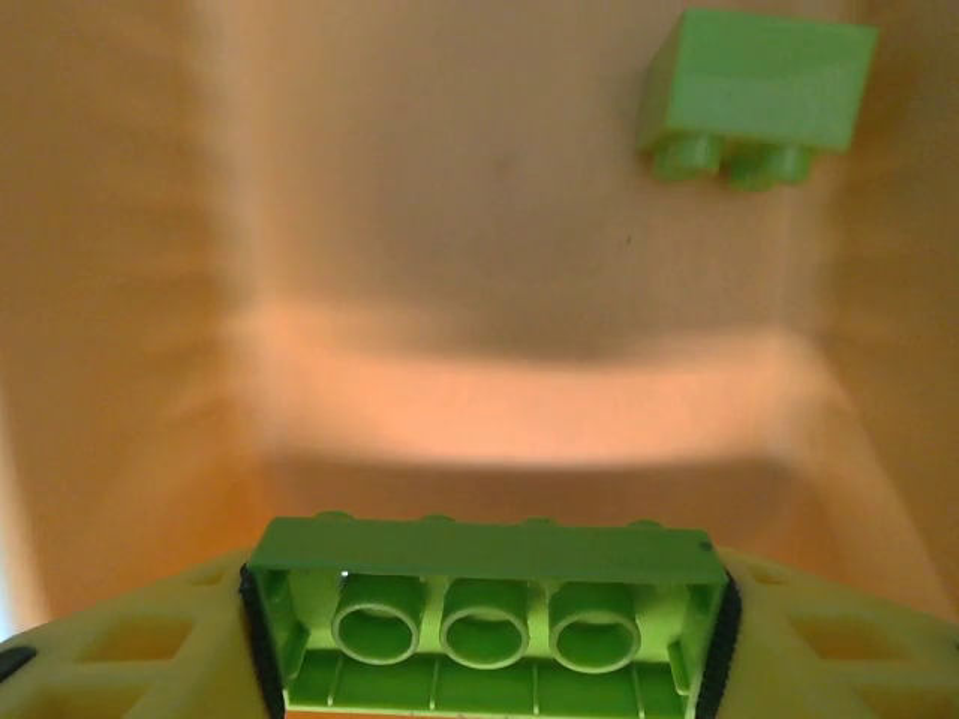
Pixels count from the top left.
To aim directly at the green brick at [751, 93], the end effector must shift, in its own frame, up.
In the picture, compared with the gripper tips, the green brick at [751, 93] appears higher.
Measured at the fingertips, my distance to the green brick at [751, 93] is 0.09 m.
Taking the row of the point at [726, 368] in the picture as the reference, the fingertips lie below it.
